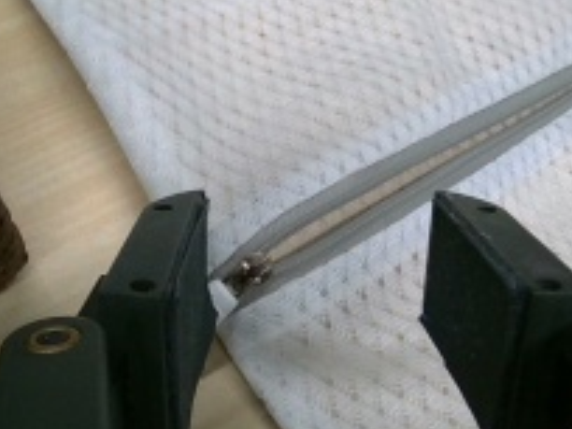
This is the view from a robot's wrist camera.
| additional distance pixel column 155, row 121 beyond pixel column 444, row 284 | 5.8 cm |
| more remote of pixel column 478, row 68 and pixel column 164, row 228 | Pixel column 478, row 68 |
| pixel column 419, row 270 distance from viewpoint | 16.5 cm |
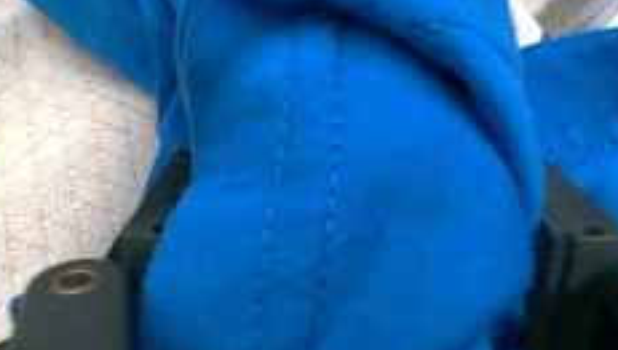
| more remote of pixel column 100, row 57 and pixel column 311, row 22 | Pixel column 100, row 57 |
| pixel column 137, row 247 distance from viewpoint | 7.5 cm |
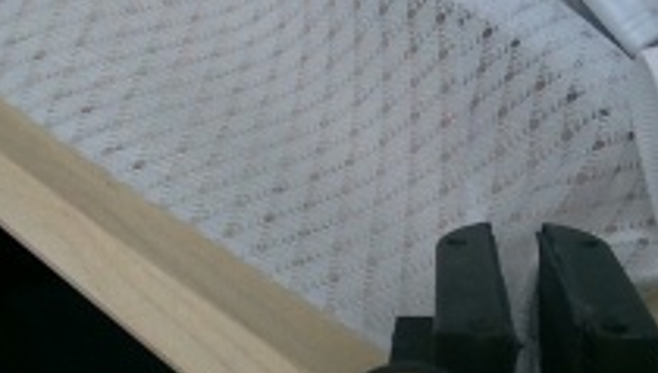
| pixel column 158, row 1 distance from viewpoint | 16.4 cm |
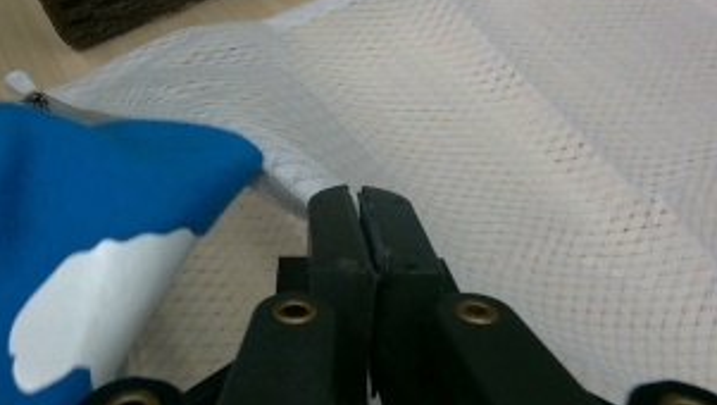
| pixel column 220, row 177 distance from viewpoint | 10.0 cm |
